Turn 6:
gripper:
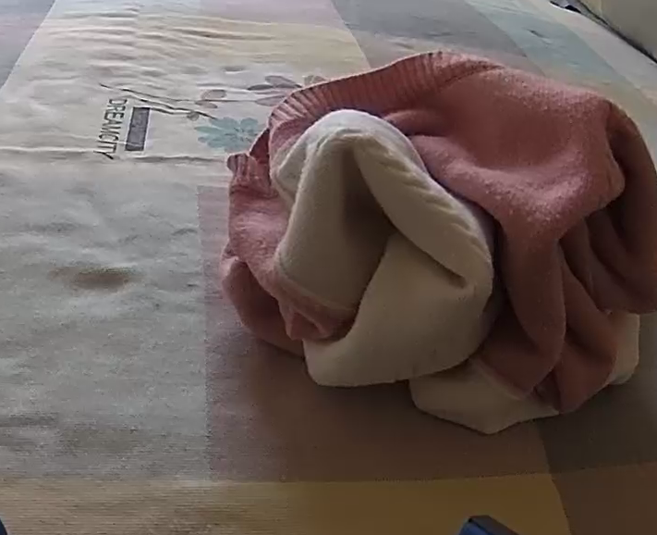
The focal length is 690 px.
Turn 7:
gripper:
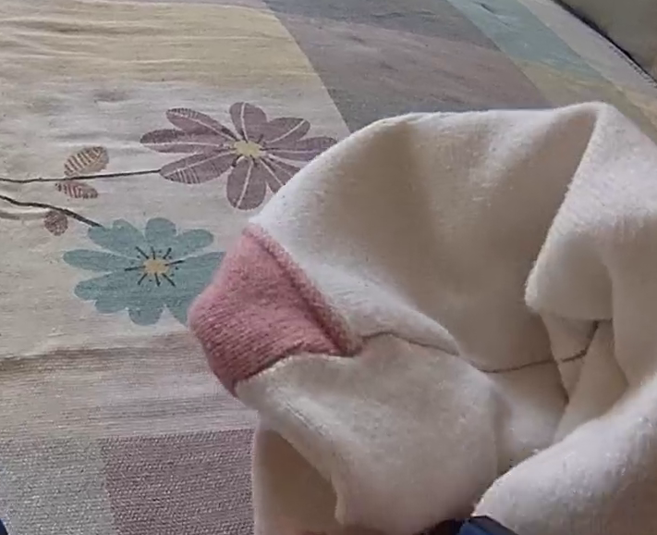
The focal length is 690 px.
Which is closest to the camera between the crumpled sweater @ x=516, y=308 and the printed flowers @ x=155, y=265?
the crumpled sweater
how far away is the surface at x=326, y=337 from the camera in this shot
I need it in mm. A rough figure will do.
~171mm
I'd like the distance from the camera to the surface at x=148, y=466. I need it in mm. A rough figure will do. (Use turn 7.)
~210mm
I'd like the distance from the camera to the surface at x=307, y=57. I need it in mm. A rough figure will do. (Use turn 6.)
~694mm
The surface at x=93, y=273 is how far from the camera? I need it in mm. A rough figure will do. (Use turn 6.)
~372mm
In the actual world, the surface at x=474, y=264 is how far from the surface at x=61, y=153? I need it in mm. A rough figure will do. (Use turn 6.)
~326mm
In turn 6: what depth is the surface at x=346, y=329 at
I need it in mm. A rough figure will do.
~309mm
